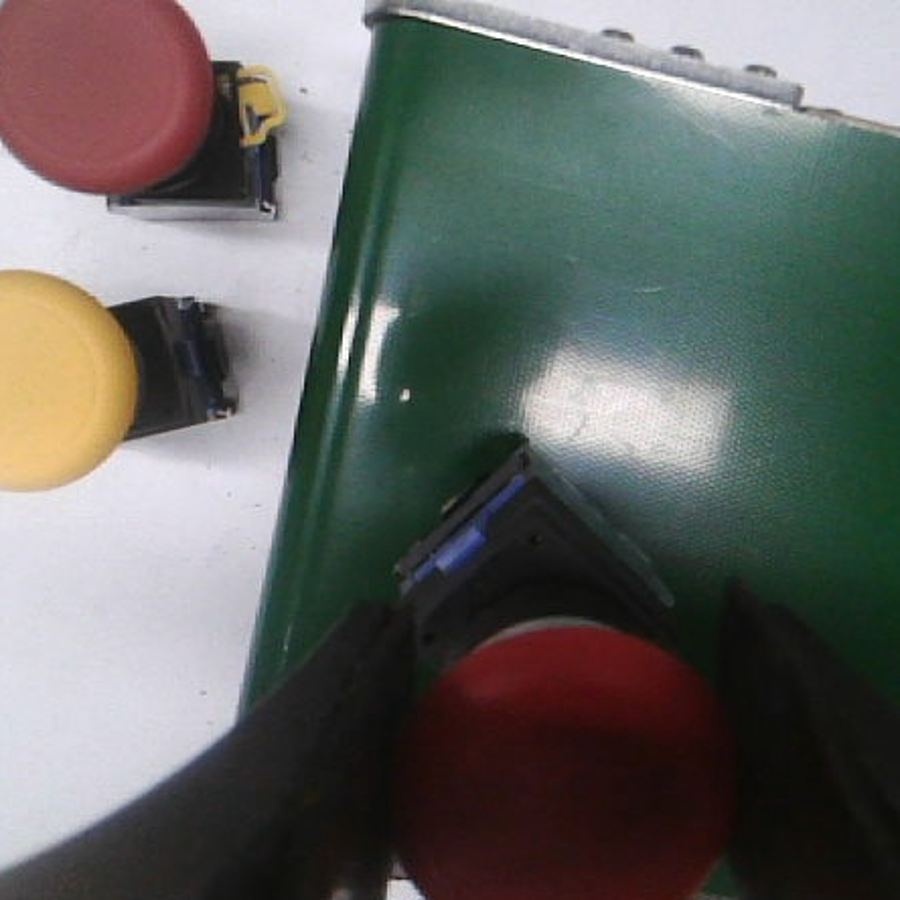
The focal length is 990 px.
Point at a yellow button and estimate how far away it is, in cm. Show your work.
Location: (25, 365)
Endpoints: (26, 272), (26, 489)
Size in the image = 489 - 272 = 217 px
Real size ≈ 3.7 cm
Depth = focal length * real size / size in the image = 990 * 3.7 / 217 = 16.9 cm
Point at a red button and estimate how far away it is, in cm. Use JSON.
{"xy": [98, 86], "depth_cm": 16.9}
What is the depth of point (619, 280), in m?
0.184
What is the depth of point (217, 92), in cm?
20.5
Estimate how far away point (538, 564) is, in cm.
16.0
